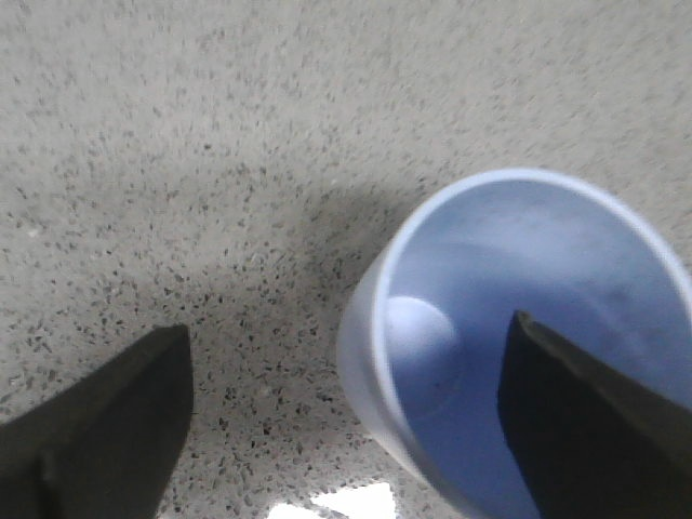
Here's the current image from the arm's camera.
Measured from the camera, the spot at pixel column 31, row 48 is 21 centimeters away.
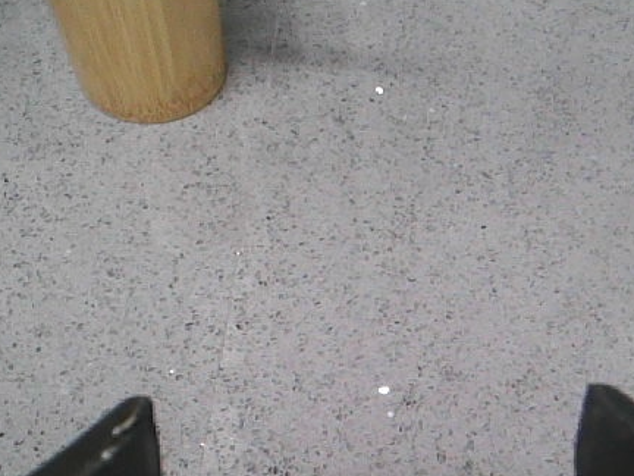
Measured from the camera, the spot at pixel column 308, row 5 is 45 centimeters away.
